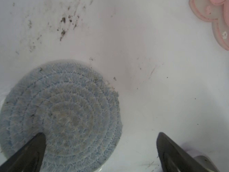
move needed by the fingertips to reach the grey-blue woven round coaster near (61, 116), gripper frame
1.4 inches left, 0.3 inches up, 0.7 inches forward.

